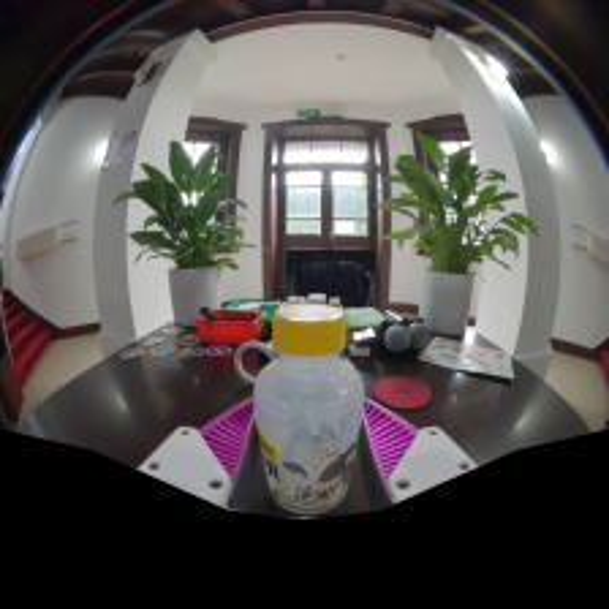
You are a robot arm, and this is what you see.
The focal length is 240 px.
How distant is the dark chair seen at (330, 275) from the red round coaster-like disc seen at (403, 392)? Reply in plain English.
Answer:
Roughly 755mm in a straight line.
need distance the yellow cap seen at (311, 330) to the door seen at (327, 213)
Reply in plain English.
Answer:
It's about 3771mm.
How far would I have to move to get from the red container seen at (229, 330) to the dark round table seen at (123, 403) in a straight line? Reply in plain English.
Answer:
It comes to 281mm.
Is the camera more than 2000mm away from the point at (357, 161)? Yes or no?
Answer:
Yes
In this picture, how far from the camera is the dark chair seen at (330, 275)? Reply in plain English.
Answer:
Somewhere near 1025mm.
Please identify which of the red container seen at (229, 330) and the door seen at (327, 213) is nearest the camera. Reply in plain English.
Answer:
The red container.
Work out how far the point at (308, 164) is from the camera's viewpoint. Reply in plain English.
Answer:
I'd estimate 3371mm.
